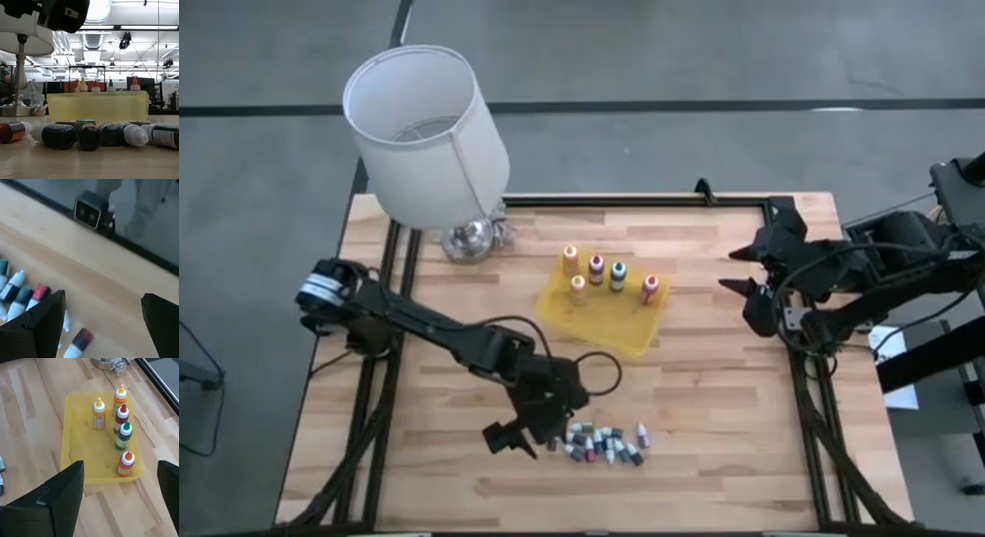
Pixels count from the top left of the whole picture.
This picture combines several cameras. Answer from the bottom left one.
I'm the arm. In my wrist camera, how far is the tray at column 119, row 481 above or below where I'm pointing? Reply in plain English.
Looking through the wrist camera, the vertical separation between the gripper's forward line and the tray at column 119, row 481 is 195 millimetres down.
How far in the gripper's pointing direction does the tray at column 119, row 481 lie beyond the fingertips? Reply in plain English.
Counting only the direction the gripper points, the tray at column 119, row 481 is ahead of the jaw tips by 276 millimetres.
